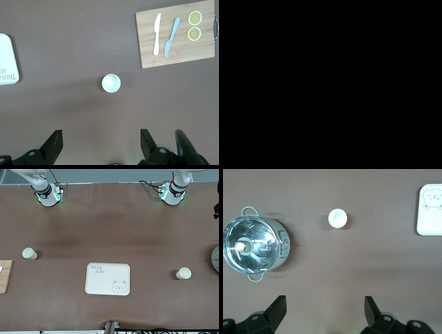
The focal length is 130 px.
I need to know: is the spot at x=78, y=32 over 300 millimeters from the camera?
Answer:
yes
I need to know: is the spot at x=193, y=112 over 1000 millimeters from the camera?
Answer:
no
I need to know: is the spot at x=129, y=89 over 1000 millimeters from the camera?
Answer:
no
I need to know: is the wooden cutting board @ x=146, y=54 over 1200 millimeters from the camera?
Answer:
no
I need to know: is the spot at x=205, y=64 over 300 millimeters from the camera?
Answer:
yes
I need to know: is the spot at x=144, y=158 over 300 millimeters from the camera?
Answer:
yes
